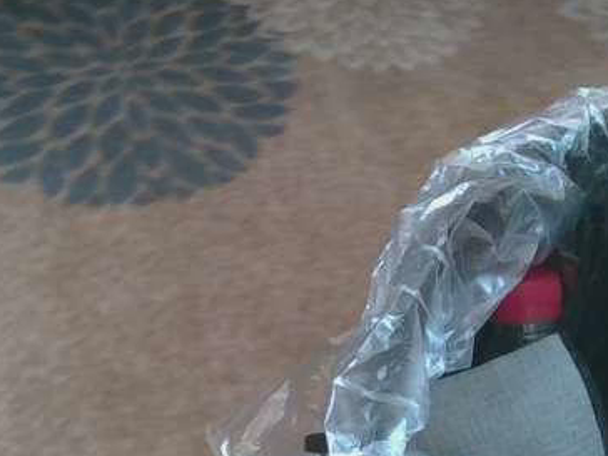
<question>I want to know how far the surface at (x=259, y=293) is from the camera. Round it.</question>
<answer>~58 cm</answer>
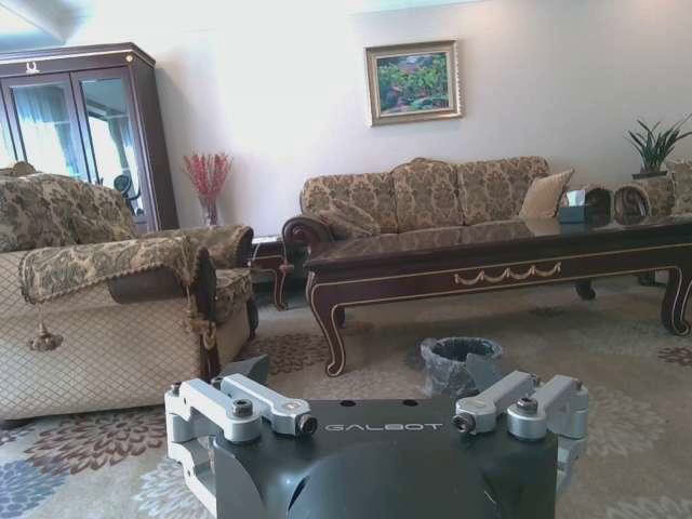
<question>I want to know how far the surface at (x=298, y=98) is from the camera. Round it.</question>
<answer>~364 cm</answer>
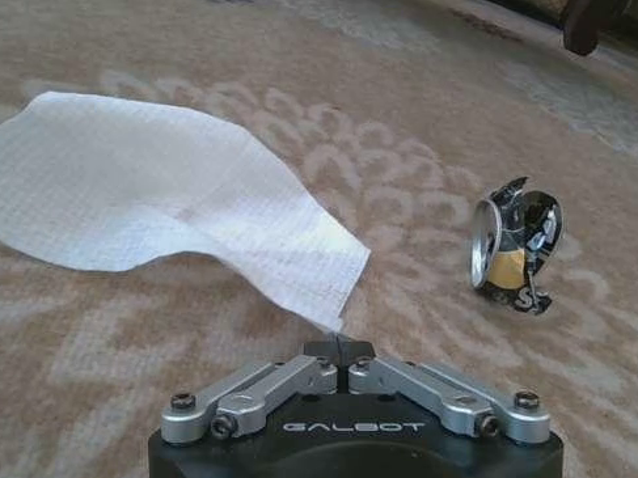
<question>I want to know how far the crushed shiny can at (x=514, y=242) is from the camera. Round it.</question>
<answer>~27 cm</answer>
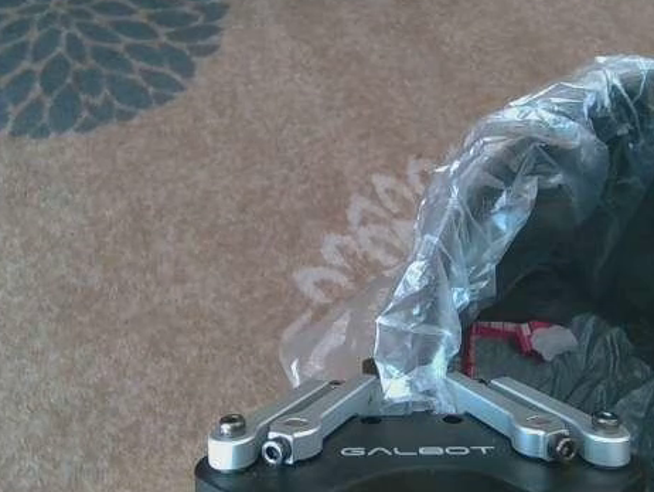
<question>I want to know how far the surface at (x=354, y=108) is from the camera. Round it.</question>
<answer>~63 cm</answer>
